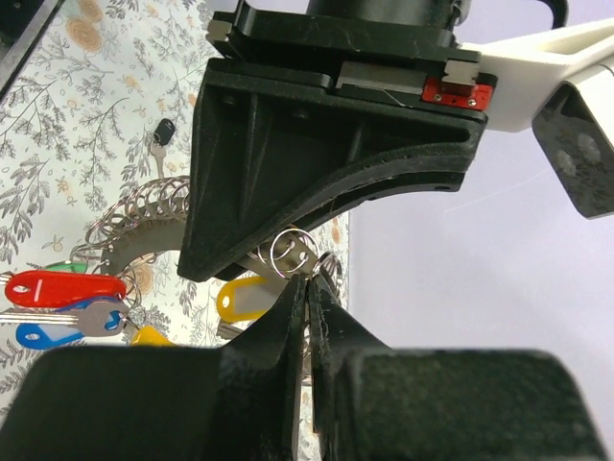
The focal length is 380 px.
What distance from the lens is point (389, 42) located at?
0.110 m

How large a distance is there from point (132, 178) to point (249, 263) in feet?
1.176

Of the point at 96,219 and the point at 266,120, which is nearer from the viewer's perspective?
the point at 266,120

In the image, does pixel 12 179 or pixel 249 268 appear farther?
pixel 12 179

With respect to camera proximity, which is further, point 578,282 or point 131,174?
point 578,282

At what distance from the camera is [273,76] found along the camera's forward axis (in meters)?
0.125

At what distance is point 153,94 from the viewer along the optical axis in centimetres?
50.0

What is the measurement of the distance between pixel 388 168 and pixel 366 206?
88.7 cm

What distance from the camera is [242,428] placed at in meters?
0.036

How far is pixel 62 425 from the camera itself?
0.099ft

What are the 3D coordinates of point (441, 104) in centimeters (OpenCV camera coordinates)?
(3.9, -3.9, 11.1)

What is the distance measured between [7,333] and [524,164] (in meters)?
0.901

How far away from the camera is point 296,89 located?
0.401 feet

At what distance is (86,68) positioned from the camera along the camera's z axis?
426 mm

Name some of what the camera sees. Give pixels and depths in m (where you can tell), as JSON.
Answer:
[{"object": "black key", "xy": [161, 135], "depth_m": 0.493}, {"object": "small ring", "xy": [292, 252]}, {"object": "keys", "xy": [58, 286], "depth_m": 0.166}]

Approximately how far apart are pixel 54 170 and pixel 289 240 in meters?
0.342

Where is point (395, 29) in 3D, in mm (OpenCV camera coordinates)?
(25, -60, 110)

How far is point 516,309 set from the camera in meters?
0.697
